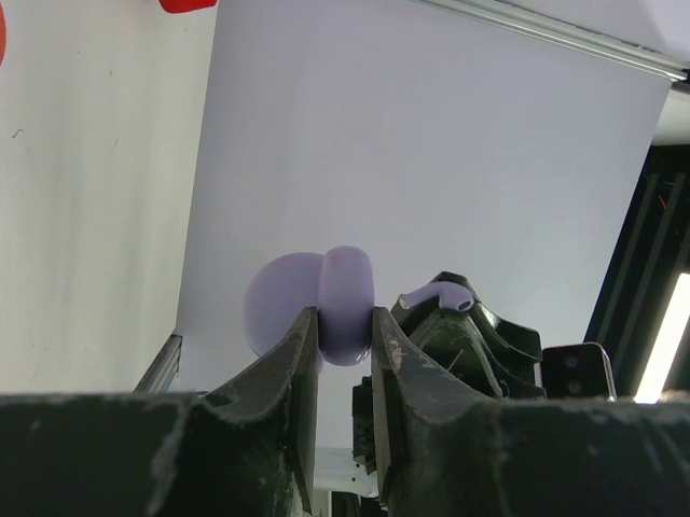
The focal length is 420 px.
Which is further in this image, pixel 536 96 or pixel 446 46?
pixel 536 96

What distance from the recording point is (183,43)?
50.7 centimetres

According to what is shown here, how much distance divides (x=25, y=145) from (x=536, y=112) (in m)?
0.871

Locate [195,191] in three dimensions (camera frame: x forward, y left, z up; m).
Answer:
(0.773, 0.288, 0.122)

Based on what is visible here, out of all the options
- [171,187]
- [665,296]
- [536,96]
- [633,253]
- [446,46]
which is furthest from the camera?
[633,253]

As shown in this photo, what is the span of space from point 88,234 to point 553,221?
88.3cm

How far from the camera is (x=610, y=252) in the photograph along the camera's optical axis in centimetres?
96.8

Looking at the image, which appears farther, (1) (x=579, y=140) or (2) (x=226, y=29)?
(1) (x=579, y=140)

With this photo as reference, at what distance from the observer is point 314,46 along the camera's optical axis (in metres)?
0.756

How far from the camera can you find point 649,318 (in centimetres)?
201.5

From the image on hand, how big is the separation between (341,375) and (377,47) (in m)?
0.654

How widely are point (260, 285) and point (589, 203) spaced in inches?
37.70

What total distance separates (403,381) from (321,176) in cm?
75.2

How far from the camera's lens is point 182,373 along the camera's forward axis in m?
0.856

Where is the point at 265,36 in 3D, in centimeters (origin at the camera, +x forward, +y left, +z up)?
(73.8, 15.2, 39.2)

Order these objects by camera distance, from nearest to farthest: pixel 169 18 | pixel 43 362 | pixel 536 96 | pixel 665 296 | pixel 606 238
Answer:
pixel 43 362, pixel 169 18, pixel 536 96, pixel 606 238, pixel 665 296

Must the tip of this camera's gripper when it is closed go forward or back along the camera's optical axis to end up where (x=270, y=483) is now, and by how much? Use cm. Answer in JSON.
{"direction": "back", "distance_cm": 9.3}

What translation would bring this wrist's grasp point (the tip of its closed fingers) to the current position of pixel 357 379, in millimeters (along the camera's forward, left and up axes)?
(753, -14, -243)

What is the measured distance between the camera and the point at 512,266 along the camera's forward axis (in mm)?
929

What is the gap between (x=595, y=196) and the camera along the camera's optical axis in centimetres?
92.7

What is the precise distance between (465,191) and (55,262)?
74.3 cm

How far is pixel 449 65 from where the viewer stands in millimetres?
803

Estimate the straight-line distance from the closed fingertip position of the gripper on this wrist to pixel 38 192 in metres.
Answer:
0.216

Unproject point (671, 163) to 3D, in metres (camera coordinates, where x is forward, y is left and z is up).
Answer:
(2.028, -1.558, 0.461)

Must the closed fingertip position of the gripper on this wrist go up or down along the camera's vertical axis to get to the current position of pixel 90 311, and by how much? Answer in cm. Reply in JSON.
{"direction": "down", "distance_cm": 2.7}

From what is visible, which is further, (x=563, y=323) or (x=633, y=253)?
(x=633, y=253)

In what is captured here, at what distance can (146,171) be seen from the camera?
446 millimetres
